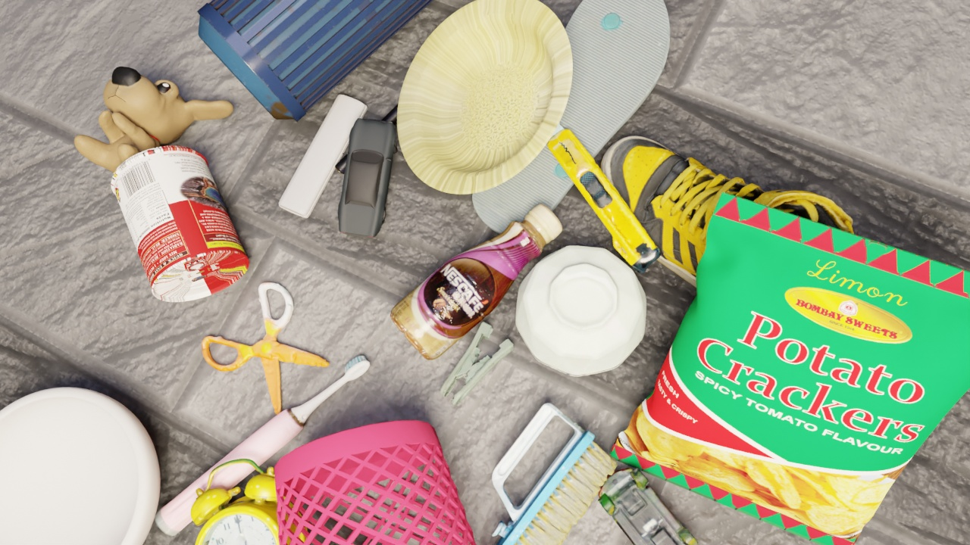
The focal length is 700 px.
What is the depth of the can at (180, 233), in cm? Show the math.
Edge pixels: (148, 149), (207, 296)
Physical size across the line of sight ~ 14.6 cm
Size in the image = sqrt((207 - 148)**2 + (296 - 149)**2) = 158 px
Depth = focal length * physical size / size in the image = 700 * 14.6 / 158 = 64.7 cm
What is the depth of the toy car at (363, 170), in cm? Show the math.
Edge pixels: (374, 119), (353, 235)
Physical size across the line of sight ~ 11.0 cm
Size in the image = sqrt((374 - 353)**2 + (235 - 119)**2) = 118 px
Depth = focal length * physical size / size in the image = 700 * 11.0 / 118 = 65.3 cm
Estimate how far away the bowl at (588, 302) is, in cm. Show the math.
Edge pixels: (580, 245), (580, 376)
Physical size across the line of sight ~ 11.2 cm
Size in the image = 376 - 245 = 131 px
Depth = focal length * physical size / size in the image = 700 * 11.2 / 131 = 59.8 cm
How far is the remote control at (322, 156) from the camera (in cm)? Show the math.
Edge pixels: (355, 98), (292, 213)
Physical size across the line of sight ~ 12.9 cm
Size in the image = sqrt((355 - 292)**2 + (213 - 98)**2) = 131 px
Depth = focal length * physical size / size in the image = 700 * 12.9 / 131 = 68.9 cm
